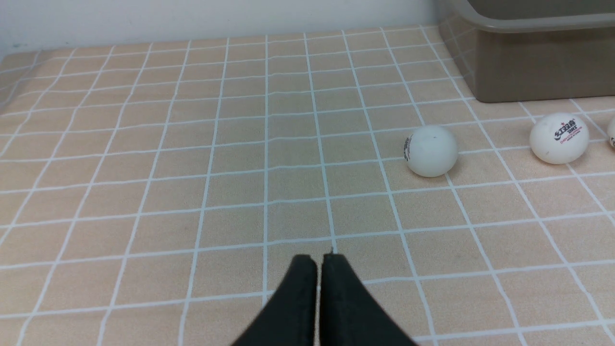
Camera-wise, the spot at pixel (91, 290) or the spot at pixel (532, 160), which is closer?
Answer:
the spot at pixel (91, 290)
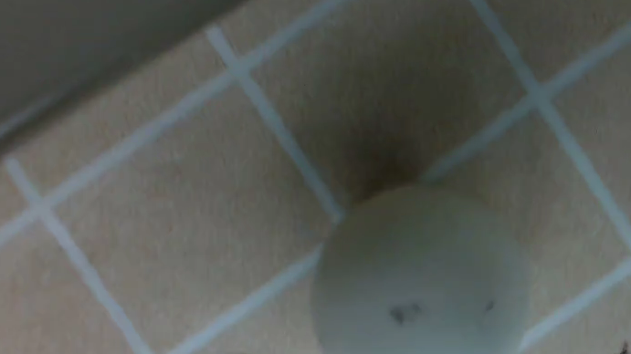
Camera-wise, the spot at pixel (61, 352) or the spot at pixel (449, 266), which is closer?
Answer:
the spot at pixel (449, 266)
